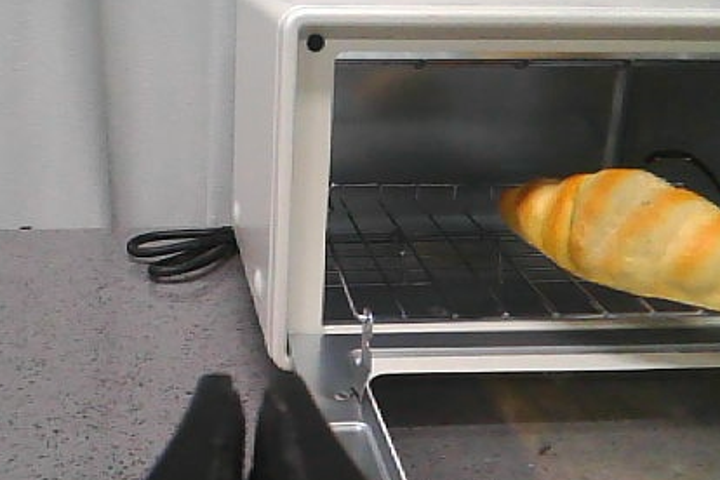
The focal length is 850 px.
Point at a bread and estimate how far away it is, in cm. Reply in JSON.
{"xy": [639, 235], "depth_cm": 39.6}
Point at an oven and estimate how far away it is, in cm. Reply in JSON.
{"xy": [592, 446], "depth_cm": 41.5}
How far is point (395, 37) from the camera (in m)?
0.39
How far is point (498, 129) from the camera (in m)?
0.63
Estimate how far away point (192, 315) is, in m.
0.55
